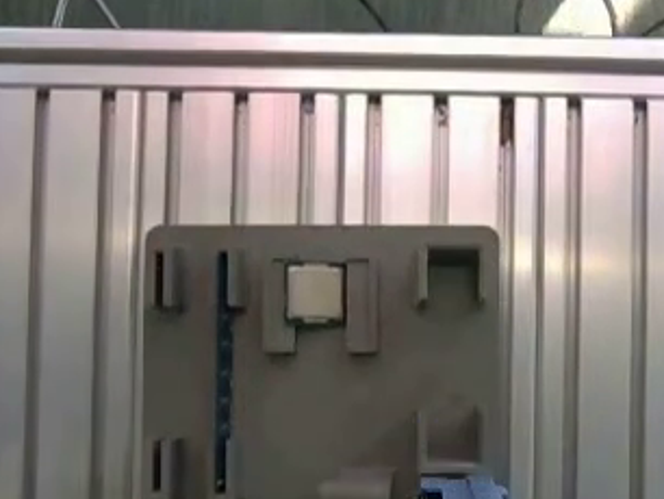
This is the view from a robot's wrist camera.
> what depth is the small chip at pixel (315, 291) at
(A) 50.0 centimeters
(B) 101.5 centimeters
(A)
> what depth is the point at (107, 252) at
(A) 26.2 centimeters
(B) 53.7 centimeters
(B)
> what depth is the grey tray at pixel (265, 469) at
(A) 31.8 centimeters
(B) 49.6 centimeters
(B)
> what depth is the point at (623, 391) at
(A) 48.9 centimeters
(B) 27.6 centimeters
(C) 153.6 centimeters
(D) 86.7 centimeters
(A)
